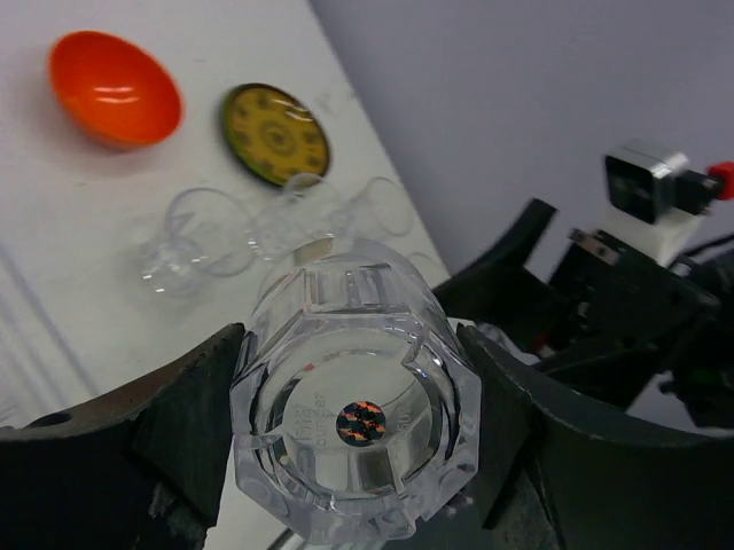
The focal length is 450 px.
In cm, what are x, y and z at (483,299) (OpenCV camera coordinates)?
(8.1, 1.6, 33.2)

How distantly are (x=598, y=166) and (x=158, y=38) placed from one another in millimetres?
605

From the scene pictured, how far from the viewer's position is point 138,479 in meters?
0.075

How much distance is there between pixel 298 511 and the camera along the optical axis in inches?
4.53

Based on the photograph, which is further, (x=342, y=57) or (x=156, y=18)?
(x=342, y=57)

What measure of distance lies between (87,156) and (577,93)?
0.616m

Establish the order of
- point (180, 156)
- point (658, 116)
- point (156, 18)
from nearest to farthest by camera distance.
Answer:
point (180, 156), point (156, 18), point (658, 116)

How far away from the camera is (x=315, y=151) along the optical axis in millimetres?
608

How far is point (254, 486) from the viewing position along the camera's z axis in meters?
0.116

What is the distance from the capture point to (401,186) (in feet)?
2.529

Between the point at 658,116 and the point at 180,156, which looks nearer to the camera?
the point at 180,156

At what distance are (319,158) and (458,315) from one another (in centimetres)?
36.3

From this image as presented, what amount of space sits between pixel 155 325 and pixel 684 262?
16.86 inches

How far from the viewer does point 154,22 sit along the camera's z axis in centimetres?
52.0

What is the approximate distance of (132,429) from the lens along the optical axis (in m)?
0.073

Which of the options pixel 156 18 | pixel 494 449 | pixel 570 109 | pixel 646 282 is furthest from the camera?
pixel 570 109

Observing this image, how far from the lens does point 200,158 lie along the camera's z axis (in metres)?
0.503

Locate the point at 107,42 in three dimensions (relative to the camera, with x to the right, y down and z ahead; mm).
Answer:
(-250, -220, 413)

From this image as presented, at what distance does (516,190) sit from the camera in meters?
0.724

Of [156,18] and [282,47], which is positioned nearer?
[156,18]

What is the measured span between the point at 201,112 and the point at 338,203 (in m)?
0.211

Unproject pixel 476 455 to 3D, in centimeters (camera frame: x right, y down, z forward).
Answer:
(2.7, 4.6, 11.7)

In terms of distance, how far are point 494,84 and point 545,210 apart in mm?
456
